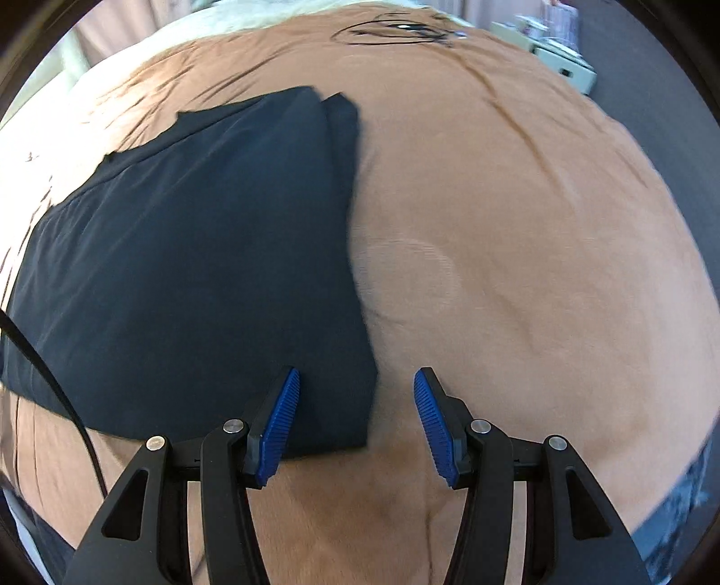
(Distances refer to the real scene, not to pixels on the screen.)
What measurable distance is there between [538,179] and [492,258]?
0.102 m

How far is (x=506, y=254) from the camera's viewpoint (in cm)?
15.1

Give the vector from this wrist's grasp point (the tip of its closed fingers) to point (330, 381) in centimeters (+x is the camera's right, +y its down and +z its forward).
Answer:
(-1.3, 0.3, 0.2)

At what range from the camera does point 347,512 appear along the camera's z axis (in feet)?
0.336

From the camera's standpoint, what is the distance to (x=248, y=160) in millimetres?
188

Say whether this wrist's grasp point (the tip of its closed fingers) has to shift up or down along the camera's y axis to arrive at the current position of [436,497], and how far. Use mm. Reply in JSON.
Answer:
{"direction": "down", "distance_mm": 56}

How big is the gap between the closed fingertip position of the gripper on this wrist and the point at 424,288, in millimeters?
58

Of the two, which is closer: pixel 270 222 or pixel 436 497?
pixel 436 497

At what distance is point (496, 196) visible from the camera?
169mm

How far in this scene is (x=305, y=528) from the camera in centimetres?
9.9

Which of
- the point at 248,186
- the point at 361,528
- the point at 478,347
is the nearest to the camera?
the point at 361,528

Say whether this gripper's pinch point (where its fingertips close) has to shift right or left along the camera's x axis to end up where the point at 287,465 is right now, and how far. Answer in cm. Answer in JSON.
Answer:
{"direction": "left", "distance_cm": 3.3}

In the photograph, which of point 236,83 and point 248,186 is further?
point 236,83

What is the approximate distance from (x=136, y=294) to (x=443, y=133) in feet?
0.896

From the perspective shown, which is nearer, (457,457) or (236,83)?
(457,457)

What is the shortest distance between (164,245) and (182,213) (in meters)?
0.028

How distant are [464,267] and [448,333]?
0.041m

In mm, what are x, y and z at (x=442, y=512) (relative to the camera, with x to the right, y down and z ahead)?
(42, 100, 98)

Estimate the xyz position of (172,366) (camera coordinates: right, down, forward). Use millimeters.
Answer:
(-107, 40, 137)

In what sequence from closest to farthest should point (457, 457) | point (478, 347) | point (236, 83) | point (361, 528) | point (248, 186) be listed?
point (457, 457)
point (361, 528)
point (478, 347)
point (248, 186)
point (236, 83)

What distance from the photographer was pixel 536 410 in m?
0.115

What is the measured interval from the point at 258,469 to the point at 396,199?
0.538 ft

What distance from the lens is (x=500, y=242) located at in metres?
0.154

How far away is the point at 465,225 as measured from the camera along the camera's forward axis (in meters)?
0.161

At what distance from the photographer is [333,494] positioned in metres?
0.107

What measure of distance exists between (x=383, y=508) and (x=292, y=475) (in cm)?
4.6

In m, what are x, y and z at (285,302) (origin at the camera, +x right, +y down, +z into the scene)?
(-0.036, 0.002, 0.145)
